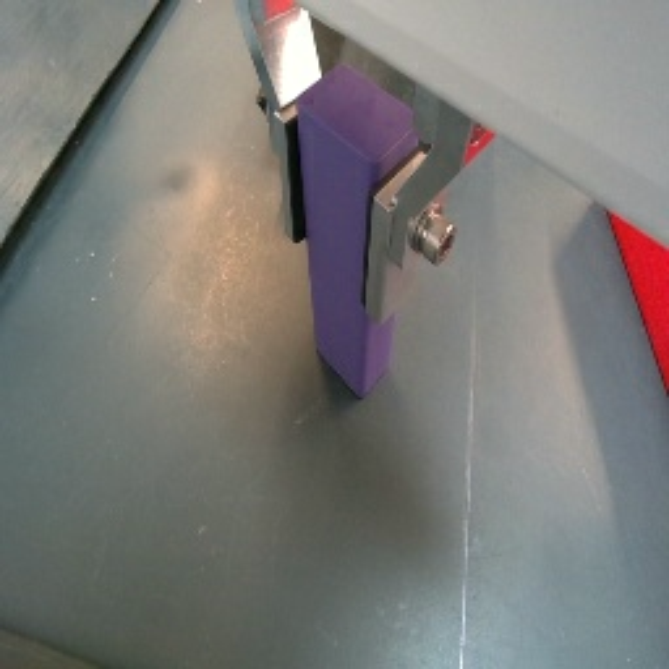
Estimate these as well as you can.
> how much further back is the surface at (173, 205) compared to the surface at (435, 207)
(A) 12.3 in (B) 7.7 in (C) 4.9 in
(C)
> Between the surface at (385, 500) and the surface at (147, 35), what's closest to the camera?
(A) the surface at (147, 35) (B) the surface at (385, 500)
(B)
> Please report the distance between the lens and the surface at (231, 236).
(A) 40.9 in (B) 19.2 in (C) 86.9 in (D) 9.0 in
(D)
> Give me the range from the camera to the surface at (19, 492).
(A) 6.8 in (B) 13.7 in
(A)
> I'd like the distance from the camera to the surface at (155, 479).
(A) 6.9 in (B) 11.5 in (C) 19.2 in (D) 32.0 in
(A)
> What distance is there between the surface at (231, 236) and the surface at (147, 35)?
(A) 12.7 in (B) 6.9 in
(B)
